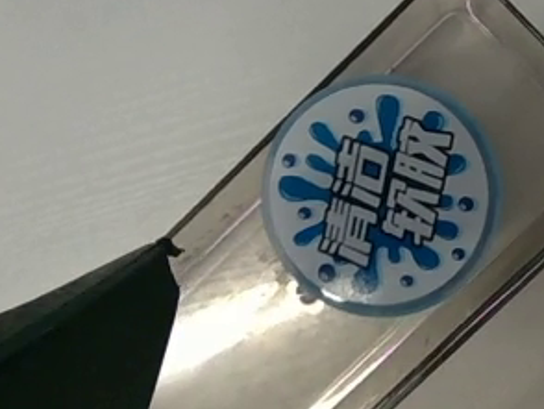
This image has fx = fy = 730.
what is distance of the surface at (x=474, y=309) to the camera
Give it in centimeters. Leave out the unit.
25.5
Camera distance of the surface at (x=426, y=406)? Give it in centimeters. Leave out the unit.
26.2
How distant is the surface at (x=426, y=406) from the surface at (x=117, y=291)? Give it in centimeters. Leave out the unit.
16.6
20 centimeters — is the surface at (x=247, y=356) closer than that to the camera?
No.
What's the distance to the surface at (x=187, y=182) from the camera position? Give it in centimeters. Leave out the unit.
27.8
